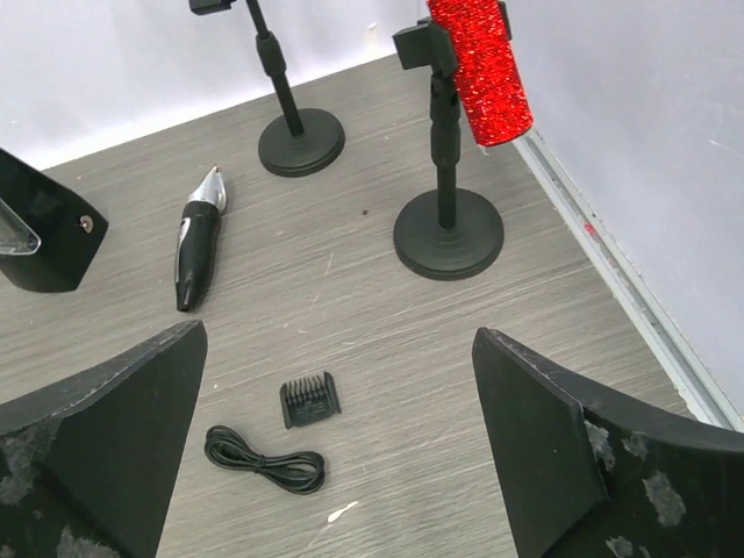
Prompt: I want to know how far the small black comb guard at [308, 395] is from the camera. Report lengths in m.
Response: 0.442

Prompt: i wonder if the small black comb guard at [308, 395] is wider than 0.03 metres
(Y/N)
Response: Y

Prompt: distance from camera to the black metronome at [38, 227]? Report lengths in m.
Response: 0.528

